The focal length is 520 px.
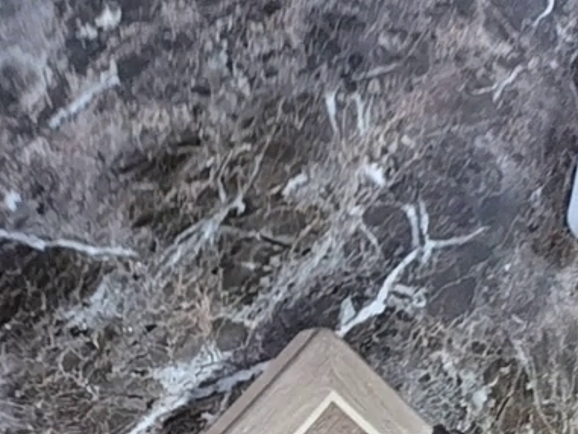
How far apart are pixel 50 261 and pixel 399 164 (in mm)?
187

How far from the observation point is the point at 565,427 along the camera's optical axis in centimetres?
28.2

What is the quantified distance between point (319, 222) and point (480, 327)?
0.365 feet

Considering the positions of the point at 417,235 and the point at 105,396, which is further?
the point at 417,235

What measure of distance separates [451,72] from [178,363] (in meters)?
0.237

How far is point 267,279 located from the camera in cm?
24.4

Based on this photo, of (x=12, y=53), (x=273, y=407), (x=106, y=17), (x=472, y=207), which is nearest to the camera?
(x=273, y=407)

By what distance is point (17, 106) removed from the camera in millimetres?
223

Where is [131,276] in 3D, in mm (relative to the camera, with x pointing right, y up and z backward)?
(-70, -27, -224)

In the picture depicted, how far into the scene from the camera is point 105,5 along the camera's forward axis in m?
0.250

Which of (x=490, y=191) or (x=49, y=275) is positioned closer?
(x=49, y=275)

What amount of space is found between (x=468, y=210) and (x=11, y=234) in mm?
242

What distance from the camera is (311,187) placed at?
0.263 m

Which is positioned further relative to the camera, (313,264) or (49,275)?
(313,264)

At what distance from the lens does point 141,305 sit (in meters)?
0.223

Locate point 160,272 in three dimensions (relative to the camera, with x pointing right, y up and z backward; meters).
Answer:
(-0.058, -0.025, -0.229)

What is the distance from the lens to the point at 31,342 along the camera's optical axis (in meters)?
0.203

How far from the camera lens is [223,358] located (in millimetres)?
229

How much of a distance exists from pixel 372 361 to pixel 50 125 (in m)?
0.195

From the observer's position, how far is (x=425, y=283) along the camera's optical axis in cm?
27.1

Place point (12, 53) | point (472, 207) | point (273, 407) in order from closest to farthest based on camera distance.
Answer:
point (273, 407) → point (12, 53) → point (472, 207)

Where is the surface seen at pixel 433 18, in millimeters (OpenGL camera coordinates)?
(98, 129, -321)
